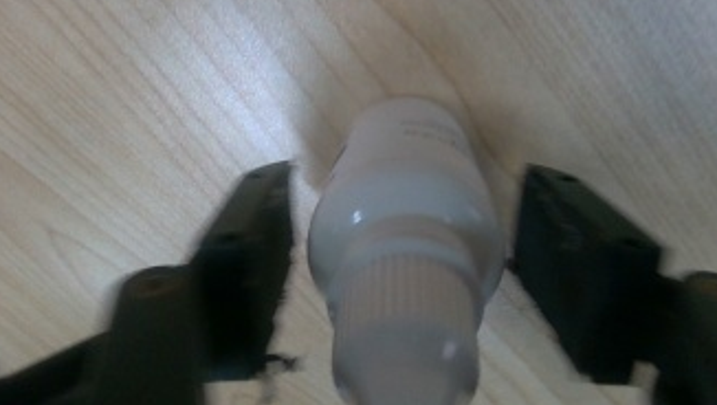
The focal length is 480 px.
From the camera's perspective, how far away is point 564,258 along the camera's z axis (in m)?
0.080

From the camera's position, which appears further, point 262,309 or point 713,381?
point 262,309

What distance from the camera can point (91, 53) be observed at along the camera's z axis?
11.5 centimetres

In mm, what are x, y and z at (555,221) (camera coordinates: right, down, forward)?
(34, 3, 82)

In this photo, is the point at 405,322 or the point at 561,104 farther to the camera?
the point at 561,104

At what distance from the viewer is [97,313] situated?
148 mm

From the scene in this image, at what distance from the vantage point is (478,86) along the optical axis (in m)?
0.110

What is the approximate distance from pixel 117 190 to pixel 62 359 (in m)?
0.073

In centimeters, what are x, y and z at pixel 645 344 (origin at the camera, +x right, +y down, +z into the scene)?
(4.4, 2.2, 7.4)

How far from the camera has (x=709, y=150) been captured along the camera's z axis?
0.112 metres

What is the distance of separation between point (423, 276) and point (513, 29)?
0.223 feet

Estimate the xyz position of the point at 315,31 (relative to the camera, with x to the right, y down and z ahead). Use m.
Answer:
(-0.010, -0.039, 0.108)

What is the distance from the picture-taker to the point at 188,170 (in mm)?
125

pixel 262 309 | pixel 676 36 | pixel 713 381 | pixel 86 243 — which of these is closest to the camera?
pixel 713 381

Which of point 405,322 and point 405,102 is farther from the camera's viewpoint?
point 405,102

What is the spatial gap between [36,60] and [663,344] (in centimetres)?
14.4

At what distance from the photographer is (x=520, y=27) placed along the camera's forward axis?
104 millimetres

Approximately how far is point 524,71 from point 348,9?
4.2 cm

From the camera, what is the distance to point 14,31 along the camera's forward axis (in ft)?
0.374

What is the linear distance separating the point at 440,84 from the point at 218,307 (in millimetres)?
70

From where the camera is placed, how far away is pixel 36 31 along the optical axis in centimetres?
11.4

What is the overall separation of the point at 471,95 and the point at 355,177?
5.1 centimetres

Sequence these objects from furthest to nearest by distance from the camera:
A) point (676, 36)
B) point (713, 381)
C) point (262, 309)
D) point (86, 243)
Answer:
point (86, 243) → point (676, 36) → point (262, 309) → point (713, 381)
